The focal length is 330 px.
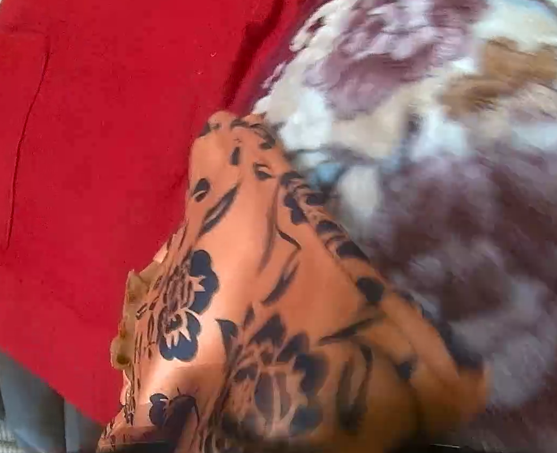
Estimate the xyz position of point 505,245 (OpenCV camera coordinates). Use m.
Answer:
(0.072, 0.003, 0.087)

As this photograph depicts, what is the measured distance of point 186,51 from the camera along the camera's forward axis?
1.026 ft

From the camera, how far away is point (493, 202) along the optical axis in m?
0.094

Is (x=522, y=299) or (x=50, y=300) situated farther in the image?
(x=50, y=300)

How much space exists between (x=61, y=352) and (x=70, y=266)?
6.97 inches

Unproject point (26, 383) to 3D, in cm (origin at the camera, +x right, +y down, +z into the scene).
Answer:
(-58.3, 32.6, 52.9)

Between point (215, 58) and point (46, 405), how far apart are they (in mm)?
783

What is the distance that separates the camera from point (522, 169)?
0.087 metres

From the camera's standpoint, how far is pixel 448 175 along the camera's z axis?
0.369ft

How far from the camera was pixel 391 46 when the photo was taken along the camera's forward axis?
0.517 ft

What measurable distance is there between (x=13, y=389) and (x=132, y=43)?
79.3 cm

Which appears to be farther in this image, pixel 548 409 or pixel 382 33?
pixel 382 33

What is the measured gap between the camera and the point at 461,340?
0.090m

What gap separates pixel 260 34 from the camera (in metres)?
0.297

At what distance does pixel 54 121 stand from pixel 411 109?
0.421 metres

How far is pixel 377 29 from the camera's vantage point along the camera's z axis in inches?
6.79

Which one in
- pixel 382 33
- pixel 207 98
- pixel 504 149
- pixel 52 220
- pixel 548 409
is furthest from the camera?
pixel 52 220
